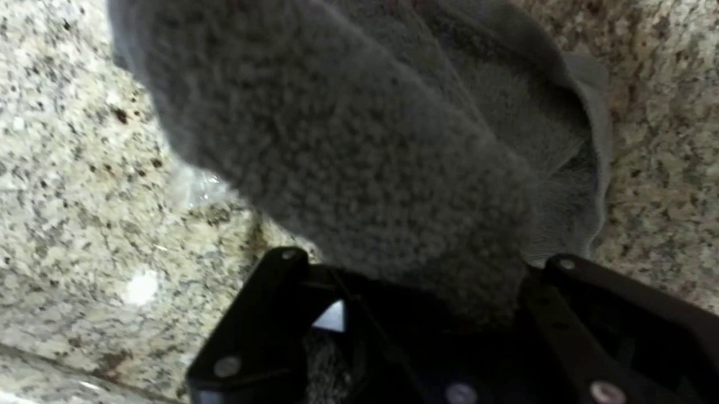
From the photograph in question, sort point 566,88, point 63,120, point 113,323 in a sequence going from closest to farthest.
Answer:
point 566,88 < point 63,120 < point 113,323

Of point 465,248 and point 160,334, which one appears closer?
point 465,248

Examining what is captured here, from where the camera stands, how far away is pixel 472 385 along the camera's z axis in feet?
0.232

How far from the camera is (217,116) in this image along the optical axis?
2.97 inches

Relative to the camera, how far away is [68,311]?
12.89 inches

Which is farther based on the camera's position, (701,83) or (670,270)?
(670,270)

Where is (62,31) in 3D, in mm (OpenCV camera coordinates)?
(-214, -123, 294)

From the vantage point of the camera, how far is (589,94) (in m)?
0.292

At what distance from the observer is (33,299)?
0.324 metres

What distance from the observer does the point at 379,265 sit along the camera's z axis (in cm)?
9.4

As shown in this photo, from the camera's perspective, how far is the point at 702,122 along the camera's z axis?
319mm

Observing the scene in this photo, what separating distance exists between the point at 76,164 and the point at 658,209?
46.5cm

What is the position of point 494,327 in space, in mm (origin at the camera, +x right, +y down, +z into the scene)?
(32, 30, 101)

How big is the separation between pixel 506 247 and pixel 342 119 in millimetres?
46

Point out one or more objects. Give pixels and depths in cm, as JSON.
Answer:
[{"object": "speckled granite counter", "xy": [73, 224], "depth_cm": 33.1}]

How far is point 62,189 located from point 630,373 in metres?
0.380

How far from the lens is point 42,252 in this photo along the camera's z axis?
336 millimetres

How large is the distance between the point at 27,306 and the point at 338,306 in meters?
0.329
